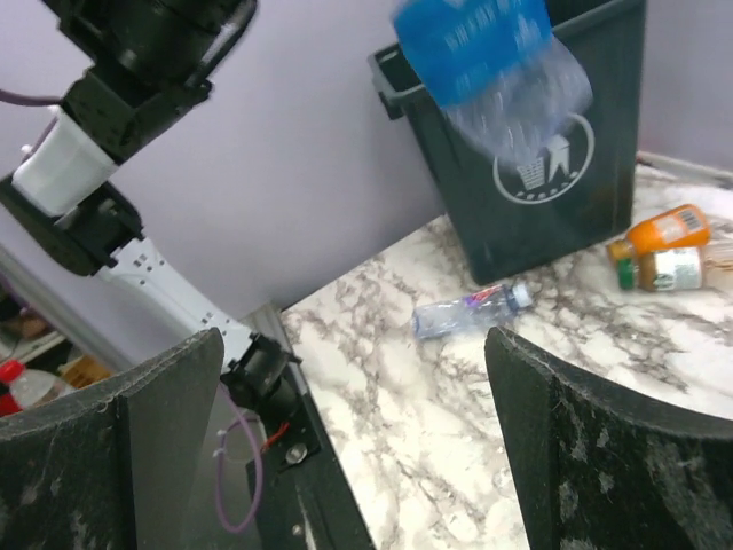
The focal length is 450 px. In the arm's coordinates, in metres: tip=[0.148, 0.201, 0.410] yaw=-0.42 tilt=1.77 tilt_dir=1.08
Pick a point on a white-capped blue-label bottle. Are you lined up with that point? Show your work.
White-capped blue-label bottle: at (487, 57)
Spot straight below the gripper: below the image
Offset right in the image ≈ 0.082 m
Offset up in the image ≈ 0.145 m
Image right, in the arm's axes = (cos(yaw), sin(yaw)) = (cos(-0.42), sin(-0.42)) = (0.913, -0.408)
Image up, in the arm's axes = (-sin(yaw), cos(yaw)) = (0.408, 0.913)
Move = offset right * image right + offset up * image up = 0.082 * (0.913, -0.408) + 0.145 * (0.408, 0.913) = (0.134, 0.099) m
Target = tip + move = (0.148, 0.201) + (0.134, 0.099) = (0.282, 0.300) m
Distance to move = sqrt(0.134^2 + 0.099^2) = 0.167 m
Lined up (within 0.02 m)? 0.167 >= 0.02, so no
